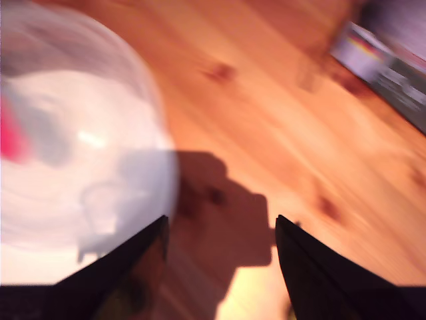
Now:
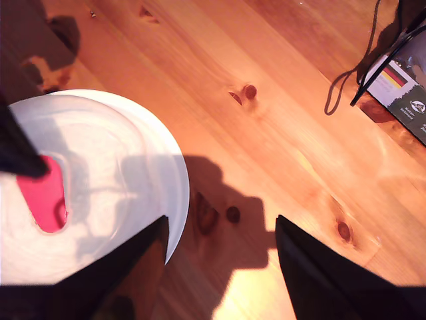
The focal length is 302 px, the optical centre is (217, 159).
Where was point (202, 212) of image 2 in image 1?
[185, 195]
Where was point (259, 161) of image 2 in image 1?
[241, 142]
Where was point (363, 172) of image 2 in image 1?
[345, 148]
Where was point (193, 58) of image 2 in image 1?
[170, 41]
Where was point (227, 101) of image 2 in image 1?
[207, 83]
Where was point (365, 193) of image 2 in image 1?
[348, 169]
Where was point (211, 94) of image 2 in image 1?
[190, 77]
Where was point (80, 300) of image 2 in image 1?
on the gripper
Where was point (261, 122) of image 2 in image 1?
[241, 103]
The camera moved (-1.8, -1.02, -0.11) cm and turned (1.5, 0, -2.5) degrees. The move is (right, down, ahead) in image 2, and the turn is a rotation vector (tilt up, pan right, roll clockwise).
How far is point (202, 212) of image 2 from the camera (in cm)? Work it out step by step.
In image 1: (185, 195)
Lens distortion: small
With the camera's turn undone = (185, 195) rotated by (-1.5, 0, 2.5) degrees = (183, 202)
Disparity in x = 183 − 202 = -19 px
Pixels from centre = 183 − 217 = -34 px
Depth = (focal length × move right − pixels from centre × move ahead) ÷ disparity = (302 × (-1.8) − (-34) × (-0.11)) ÷ (-19) = (-543.6 − 3.74) ÷ (-19) = -547.34 ÷ (-19) = 28.8 cm
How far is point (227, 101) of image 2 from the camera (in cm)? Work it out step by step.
In image 1: (207, 83)
Lens distortion: small
With the camera's turn undone = (207, 83) rotated by (-1.5, 0, 2.5) degrees = (210, 91)
Disparity in x = 210 − 227 = -17 px
Pixels from centre = 210 − 217 = -7 px
Depth = (focal length × move right − pixels from centre × move ahead) ÷ disparity = (302 × (-1.8) − (-7) × (-0.11)) ÷ (-17) = (-543.6 − 0.77) ÷ (-17) = -544.37 ÷ (-17) = 32.0 cm
